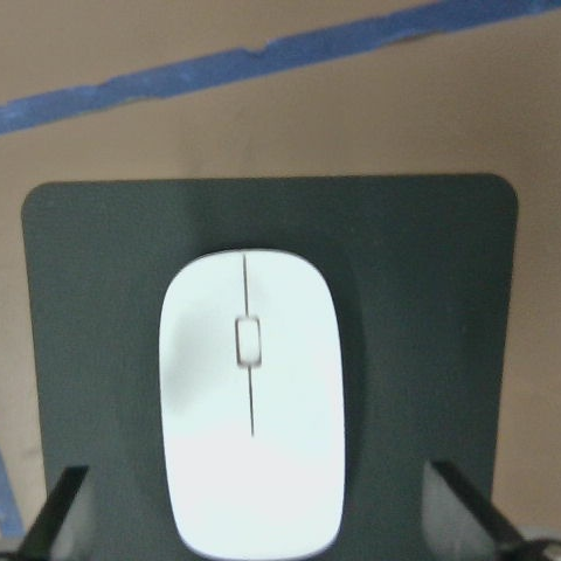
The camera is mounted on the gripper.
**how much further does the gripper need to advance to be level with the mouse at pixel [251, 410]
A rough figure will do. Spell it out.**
Eighteen millimetres.

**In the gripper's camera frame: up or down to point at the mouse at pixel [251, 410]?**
Up.

